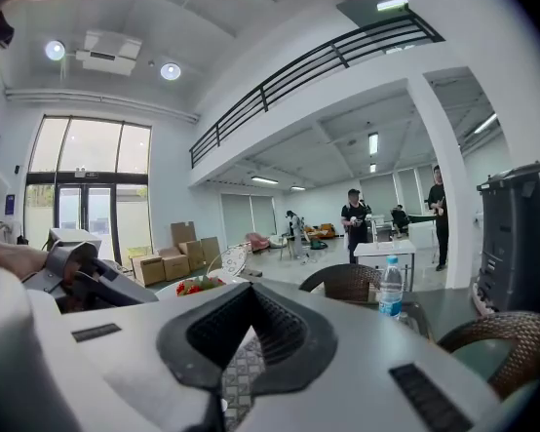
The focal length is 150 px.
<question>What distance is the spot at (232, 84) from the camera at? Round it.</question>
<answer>Roughly 2.71m.</answer>
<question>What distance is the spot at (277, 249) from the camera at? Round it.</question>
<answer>Roughly 5.73m.</answer>
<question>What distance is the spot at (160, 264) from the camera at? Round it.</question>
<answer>Roughly 2.28m.</answer>
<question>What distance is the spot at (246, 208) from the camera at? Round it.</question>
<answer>Roughly 5.64m.</answer>
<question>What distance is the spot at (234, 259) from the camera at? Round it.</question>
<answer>Roughly 1.62m.</answer>
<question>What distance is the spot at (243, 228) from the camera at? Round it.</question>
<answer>Roughly 5.46m.</answer>
